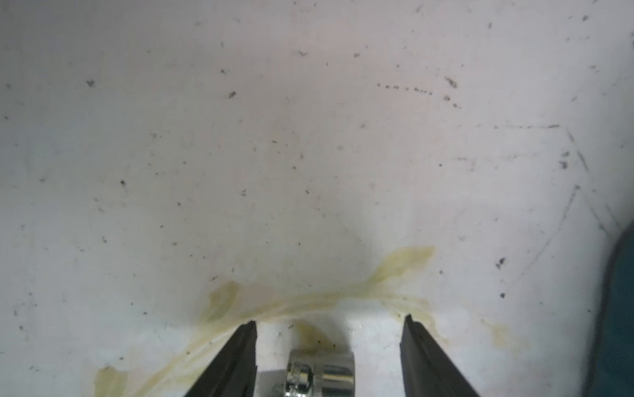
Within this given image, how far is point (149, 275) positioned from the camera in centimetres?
11.4

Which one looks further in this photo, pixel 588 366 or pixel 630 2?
pixel 588 366

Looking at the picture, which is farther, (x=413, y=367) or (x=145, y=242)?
(x=145, y=242)

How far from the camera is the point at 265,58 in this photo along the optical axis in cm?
10.3

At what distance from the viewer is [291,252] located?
0.371 feet

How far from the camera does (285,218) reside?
11.1 centimetres

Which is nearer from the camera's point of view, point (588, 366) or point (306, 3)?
point (306, 3)

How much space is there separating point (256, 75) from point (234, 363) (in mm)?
89

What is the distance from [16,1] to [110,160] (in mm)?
60

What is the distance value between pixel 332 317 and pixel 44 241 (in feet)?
0.377

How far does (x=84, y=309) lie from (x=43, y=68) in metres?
0.086

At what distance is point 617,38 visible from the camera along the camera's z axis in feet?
0.338

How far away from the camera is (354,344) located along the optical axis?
119 millimetres

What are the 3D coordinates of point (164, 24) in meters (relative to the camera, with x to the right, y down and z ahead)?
(-0.056, -0.060, 0.101)

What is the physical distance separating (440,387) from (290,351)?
0.067 meters

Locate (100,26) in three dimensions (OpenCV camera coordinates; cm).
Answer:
(-7.8, -5.8, 10.1)

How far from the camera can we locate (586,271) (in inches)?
4.57

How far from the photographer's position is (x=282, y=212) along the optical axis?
11.1 centimetres

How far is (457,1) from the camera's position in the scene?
0.100 meters

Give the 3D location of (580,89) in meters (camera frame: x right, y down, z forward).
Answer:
(0.109, -0.042, 0.106)
